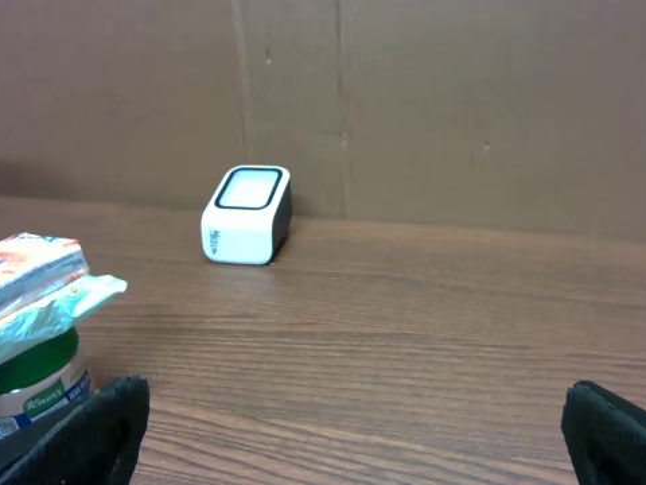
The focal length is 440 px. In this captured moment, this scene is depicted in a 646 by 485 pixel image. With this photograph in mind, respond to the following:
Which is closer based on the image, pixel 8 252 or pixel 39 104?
pixel 8 252

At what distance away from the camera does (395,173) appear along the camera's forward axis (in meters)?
0.604

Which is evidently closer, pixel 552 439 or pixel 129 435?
pixel 129 435

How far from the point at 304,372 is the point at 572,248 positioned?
15.09 inches

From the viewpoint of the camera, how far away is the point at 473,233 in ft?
1.908

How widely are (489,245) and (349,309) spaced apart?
227mm

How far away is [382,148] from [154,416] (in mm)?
422

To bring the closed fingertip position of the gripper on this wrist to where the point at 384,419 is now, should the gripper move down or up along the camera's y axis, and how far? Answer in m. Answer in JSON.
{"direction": "down", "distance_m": 0.094}

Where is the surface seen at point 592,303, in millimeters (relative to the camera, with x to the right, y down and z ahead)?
(274, 62, 420)

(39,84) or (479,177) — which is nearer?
(479,177)

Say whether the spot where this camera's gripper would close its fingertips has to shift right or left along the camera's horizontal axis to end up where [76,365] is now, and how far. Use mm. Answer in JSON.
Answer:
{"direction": "left", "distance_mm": 174}

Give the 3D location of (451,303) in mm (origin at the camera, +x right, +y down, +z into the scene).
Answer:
(132, 63, 439)

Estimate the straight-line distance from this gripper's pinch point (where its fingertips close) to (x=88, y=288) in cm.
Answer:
26.7

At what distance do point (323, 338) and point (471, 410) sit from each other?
144mm

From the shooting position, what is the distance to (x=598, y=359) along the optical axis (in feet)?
1.151

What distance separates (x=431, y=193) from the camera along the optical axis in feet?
1.971

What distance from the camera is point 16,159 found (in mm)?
810

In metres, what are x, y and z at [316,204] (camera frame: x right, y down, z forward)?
(-0.007, -0.058, 0.662)

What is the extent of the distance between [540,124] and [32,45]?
29.64 inches

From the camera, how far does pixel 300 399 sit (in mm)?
337

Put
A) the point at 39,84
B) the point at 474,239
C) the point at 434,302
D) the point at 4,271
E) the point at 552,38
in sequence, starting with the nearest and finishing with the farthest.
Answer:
the point at 4,271 → the point at 434,302 → the point at 552,38 → the point at 474,239 → the point at 39,84

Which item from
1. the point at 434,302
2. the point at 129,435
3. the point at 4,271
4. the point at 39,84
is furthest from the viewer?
the point at 39,84

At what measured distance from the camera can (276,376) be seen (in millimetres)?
362

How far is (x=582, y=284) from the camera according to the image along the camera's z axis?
17.77 inches

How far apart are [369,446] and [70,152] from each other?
716 millimetres

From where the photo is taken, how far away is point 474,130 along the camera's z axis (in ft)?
1.797

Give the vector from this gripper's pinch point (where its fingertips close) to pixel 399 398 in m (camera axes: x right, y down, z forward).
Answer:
(0.051, 0.085, 0.235)
